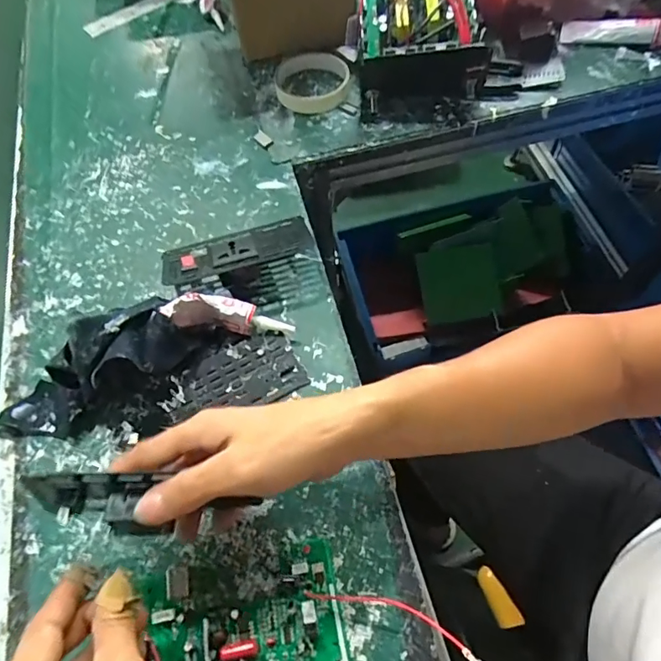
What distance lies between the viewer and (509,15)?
23.78 inches

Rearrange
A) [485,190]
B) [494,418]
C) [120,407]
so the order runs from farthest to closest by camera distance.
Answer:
[485,190]
[120,407]
[494,418]

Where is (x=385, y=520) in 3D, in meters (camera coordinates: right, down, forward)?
(0.039, 0.135, 0.343)

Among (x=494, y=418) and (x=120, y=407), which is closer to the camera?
(x=494, y=418)

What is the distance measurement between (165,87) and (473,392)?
507 millimetres

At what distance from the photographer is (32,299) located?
437mm

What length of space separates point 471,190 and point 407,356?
698 mm

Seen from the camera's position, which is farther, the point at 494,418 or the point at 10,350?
the point at 10,350

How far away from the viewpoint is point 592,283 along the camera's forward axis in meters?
1.094

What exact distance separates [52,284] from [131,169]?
153 millimetres

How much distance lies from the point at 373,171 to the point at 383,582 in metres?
0.418

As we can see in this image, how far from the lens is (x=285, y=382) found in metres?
0.391

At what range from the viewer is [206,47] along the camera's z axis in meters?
0.613

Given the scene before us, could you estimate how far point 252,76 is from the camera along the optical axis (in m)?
0.579

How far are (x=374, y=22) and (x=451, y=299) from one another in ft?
2.090

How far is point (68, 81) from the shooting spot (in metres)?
0.582

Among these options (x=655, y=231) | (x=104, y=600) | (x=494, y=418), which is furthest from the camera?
(x=655, y=231)

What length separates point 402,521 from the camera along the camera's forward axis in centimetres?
34.3

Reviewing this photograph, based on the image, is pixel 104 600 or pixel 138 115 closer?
pixel 104 600

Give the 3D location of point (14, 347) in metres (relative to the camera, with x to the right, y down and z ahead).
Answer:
(-0.273, 0.015, 0.417)

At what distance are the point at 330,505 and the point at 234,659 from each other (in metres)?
0.109

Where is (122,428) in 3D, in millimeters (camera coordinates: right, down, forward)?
(-162, 76, 374)

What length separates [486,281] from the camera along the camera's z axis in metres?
1.072
